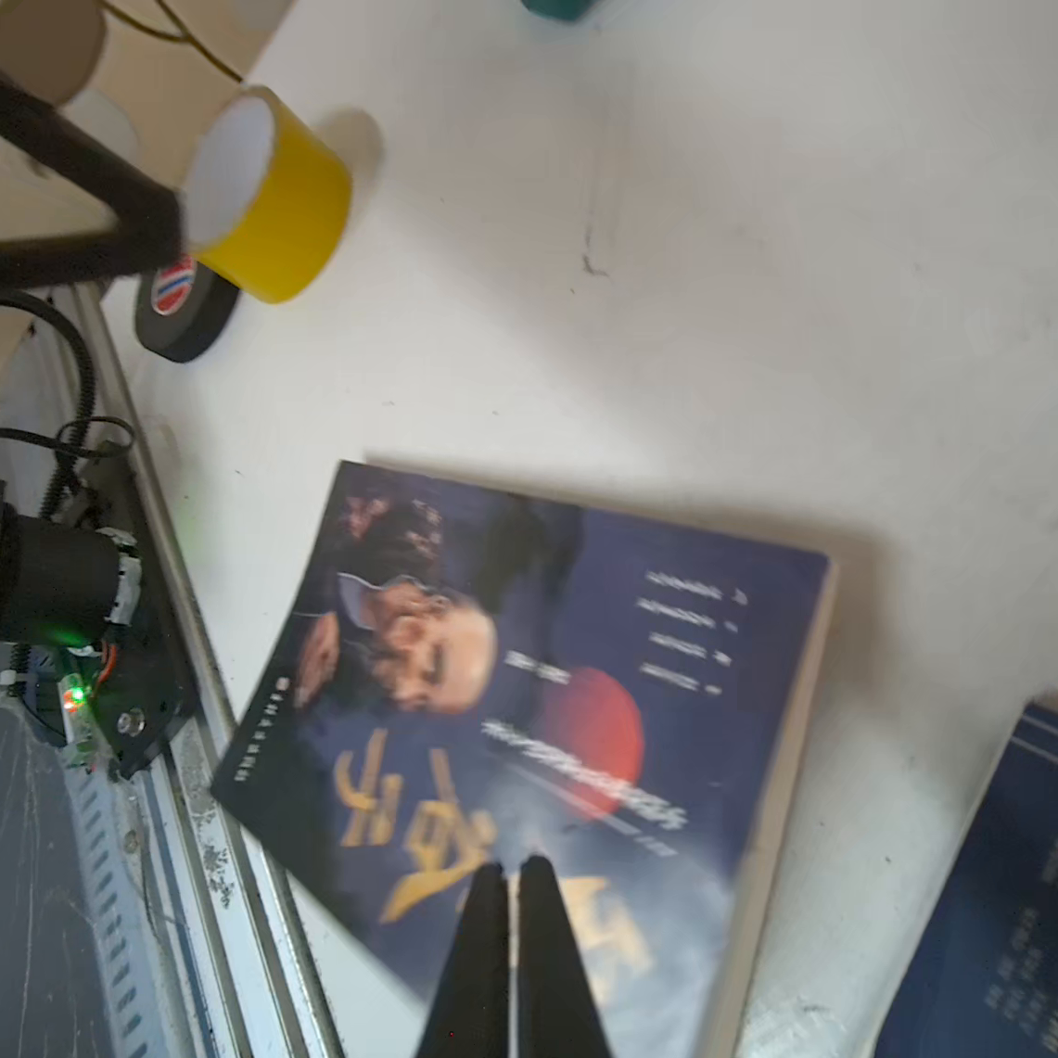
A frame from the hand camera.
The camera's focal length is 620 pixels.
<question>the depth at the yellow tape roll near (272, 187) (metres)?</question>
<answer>Close to 0.313 metres.</answer>
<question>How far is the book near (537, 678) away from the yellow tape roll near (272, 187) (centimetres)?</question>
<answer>Approximately 26.8 centimetres.</answer>
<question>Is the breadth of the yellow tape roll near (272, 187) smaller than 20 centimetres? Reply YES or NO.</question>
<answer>YES.</answer>
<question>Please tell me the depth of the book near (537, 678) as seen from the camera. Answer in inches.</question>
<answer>7.9 inches, roughly.</answer>
